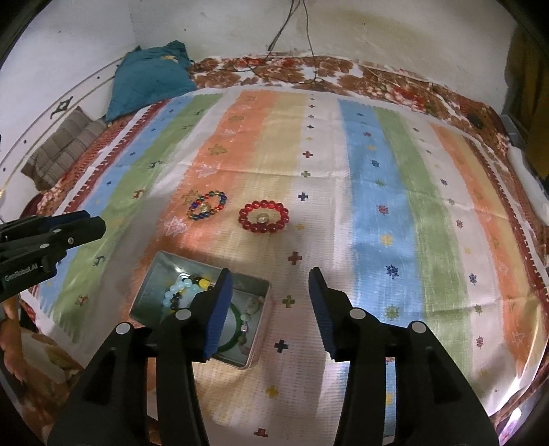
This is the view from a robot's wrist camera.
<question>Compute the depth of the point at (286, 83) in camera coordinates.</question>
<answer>63.8 cm</answer>
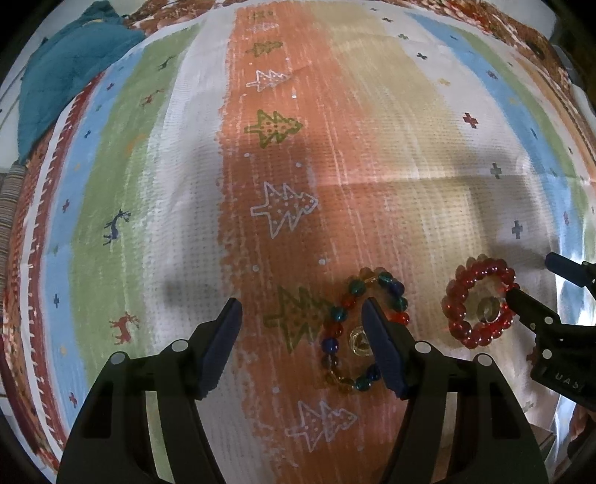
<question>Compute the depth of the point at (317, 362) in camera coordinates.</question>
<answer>11.7 cm</answer>
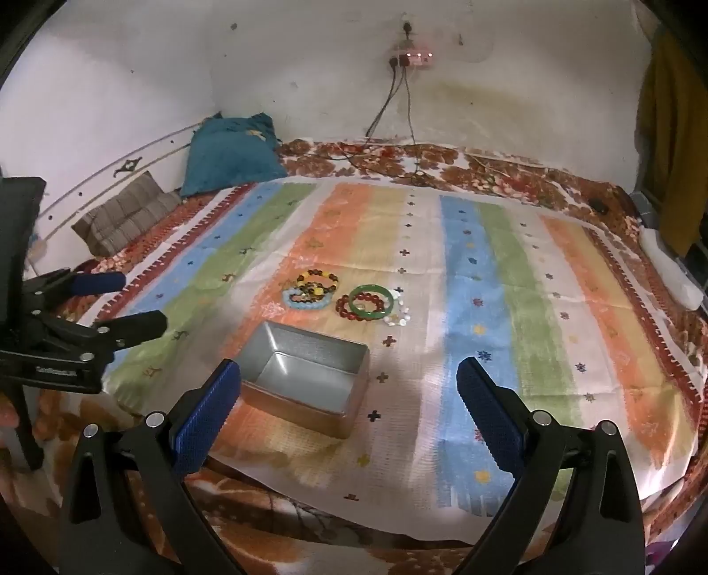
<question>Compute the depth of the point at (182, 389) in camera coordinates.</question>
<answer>30.4 cm</answer>
